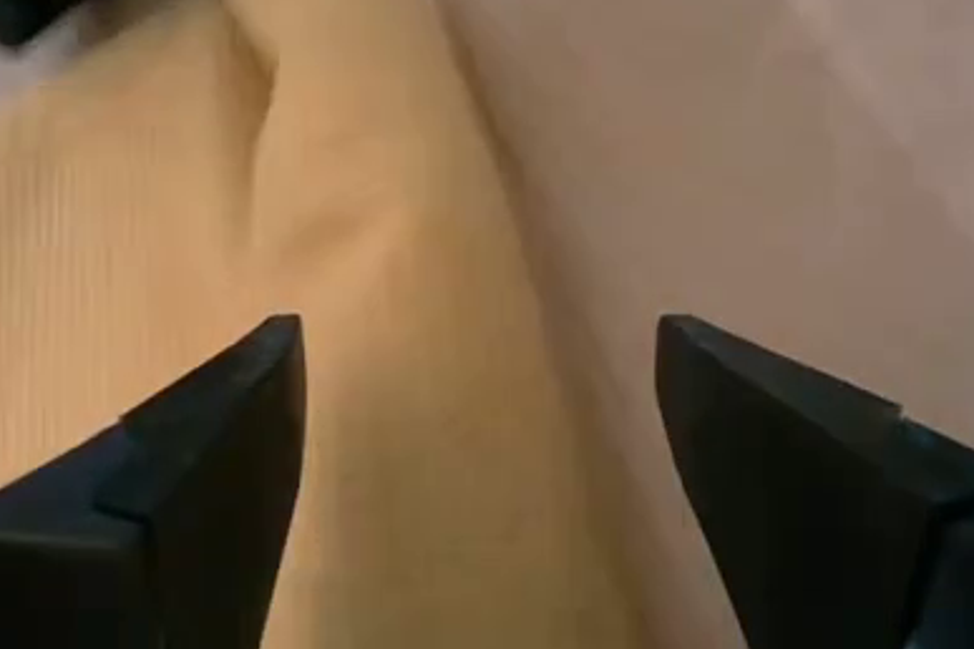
Give me the fingertip distance to the cloth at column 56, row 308. (in cm) Digits only.

16.4

